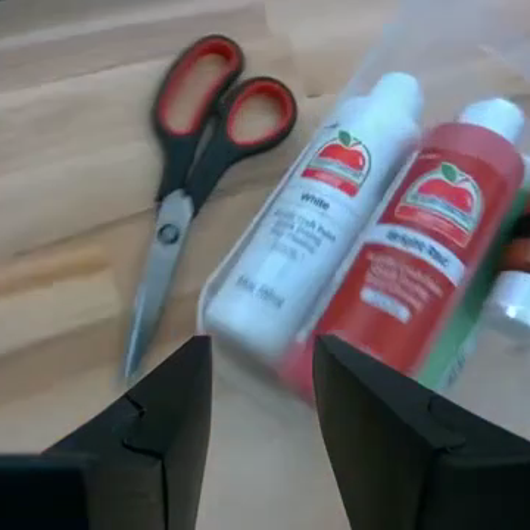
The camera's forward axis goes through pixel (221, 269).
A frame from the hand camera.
What move, in centimeters along the camera axes (x right, y up, z backward), would bring the gripper's fingertips exactly to the red-and-black-handled scissors?
Answer: (-2.7, 7.0, -14.9)
In centimeters, what are the coordinates of the red label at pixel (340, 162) in a camera-aligned frame (x right, y up, z backward) whose origin is the gripper's fingertip point?
Answer: (4.1, 6.5, -9.4)
